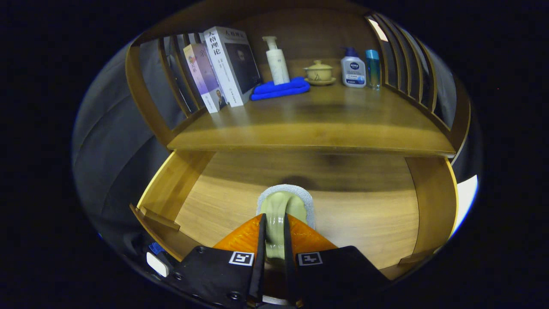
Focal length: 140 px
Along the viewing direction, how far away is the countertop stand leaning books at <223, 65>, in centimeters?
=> ~20.7 cm
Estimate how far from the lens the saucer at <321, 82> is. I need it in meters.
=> ~0.279 m
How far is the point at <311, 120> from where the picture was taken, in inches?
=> ~7.0 in
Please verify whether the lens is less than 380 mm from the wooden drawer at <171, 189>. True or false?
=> True
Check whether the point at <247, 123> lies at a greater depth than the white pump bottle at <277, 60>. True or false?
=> False
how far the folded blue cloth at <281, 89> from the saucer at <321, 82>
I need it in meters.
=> ~0.108 m
